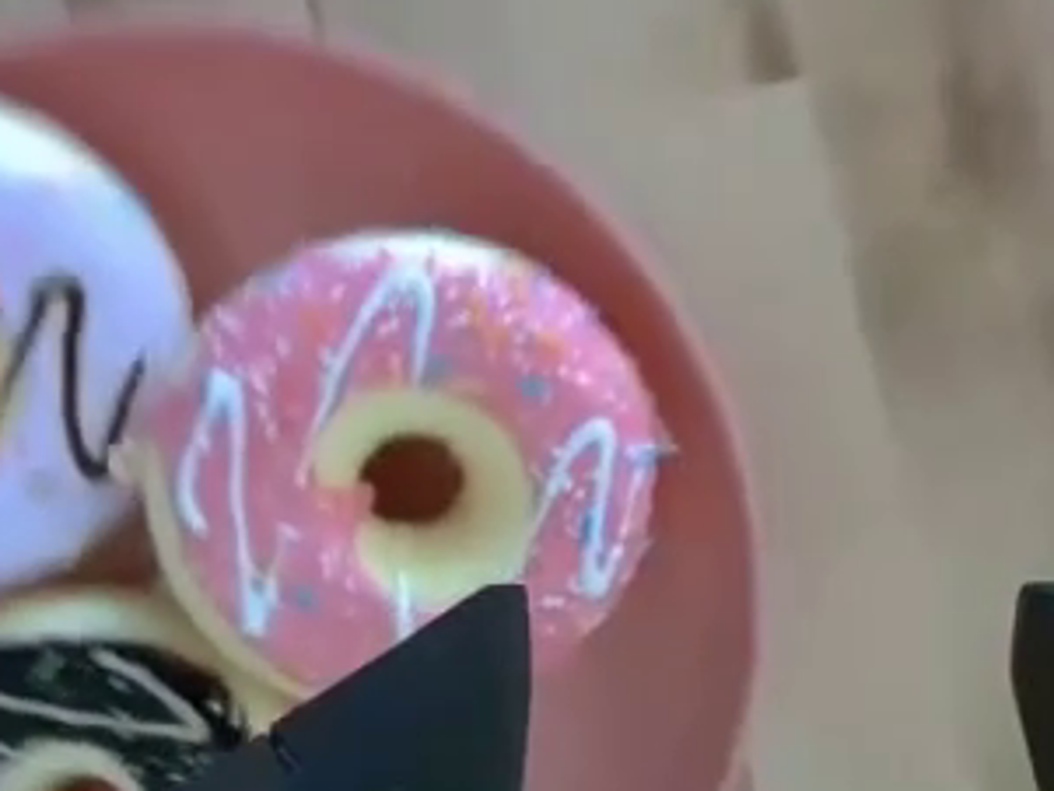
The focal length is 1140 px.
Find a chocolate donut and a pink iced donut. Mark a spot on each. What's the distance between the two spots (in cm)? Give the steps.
Chocolate donut: at (22, 754), depth ≈ 19.3 cm
Pink iced donut: at (411, 456), depth ≈ 19.3 cm
Gap across the image ≈ 8.4 cm
Depth gap = 19.3 − 19.3 = 0.0 cm
Total distance = √(gap across the image² + depth gap²) = √(8.4² + 0.0²) = 8.4 cm
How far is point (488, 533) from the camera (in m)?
0.191
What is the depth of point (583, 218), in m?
0.192
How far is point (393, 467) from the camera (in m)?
0.194
